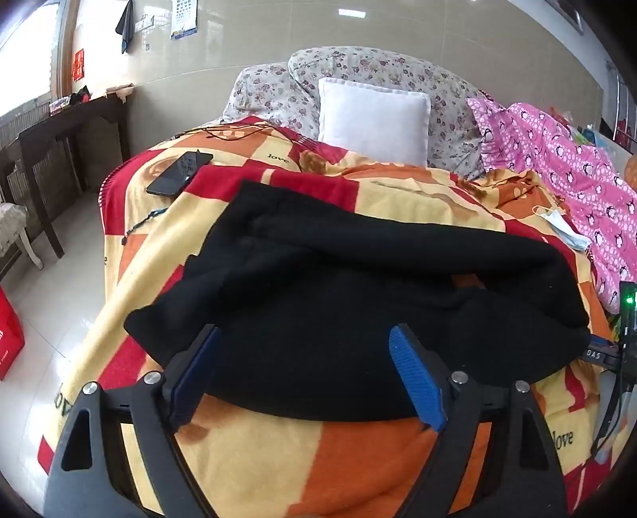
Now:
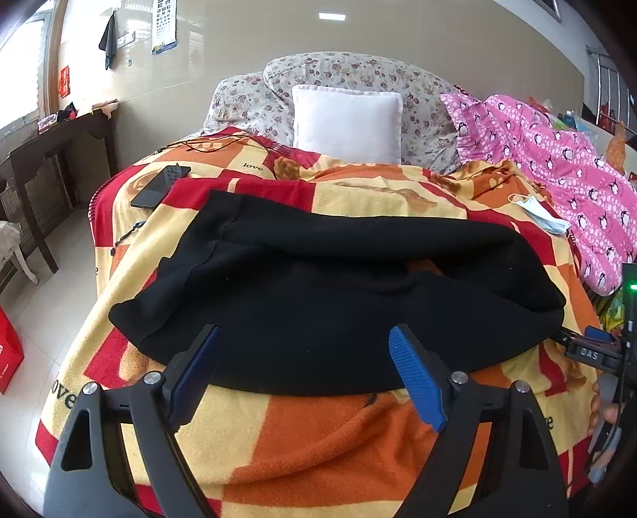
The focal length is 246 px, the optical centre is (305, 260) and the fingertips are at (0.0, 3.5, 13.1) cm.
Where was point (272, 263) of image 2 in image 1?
[317, 268]
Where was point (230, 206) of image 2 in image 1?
[265, 199]
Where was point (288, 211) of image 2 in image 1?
[330, 210]
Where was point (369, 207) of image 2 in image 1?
[415, 212]
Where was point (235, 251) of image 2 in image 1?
[275, 252]
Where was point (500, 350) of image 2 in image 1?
[534, 369]
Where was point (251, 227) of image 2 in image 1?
[291, 225]
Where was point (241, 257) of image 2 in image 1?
[281, 260]
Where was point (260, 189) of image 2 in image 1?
[298, 183]
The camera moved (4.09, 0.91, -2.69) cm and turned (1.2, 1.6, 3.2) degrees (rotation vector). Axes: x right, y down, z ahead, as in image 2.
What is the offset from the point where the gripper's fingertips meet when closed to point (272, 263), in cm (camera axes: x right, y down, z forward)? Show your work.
In image 1: (317, 268)
Lens distortion: small
Without the rotation = (317, 268) rotated by (-1.2, -1.6, -3.2) degrees = (311, 273)
Parallax in x = 311 - 272 = 39 px
Pixels from centre = 311 - 305 = 6 px
Depth = (focal length × move right - pixels from centre × move ahead) / parallax = (246 × 4.09 - 6 × (-2.69)) / 39 = (1006.14 - (-16.14)) / 39 = 1022.28 / 39 = 26.2 cm
Right of the camera ≈ -3.7 cm
Down from the camera ≈ 0.3 cm
Offset = (right, down, depth) - fingertips = (-3.7, 0.3, 26.2) - (0.0, 3.5, 13.1) = (-3.7, -3.2, 13.1) cm
Between the fingers? no
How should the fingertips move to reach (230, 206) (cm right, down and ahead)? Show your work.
In image 1: (265, 199)
Lens distortion: too large to triangulate
Depth ≈ 32.2 cm
Right of the camera ≈ -10.4 cm
Down from the camera ≈ -7.5 cm
Offset = (right, down, depth) - fingertips = (-10.4, -7.5, 32.2) - (0.0, 3.5, 13.1) = (-10.4, -11.0, 19.1) cm
Between the fingers? no
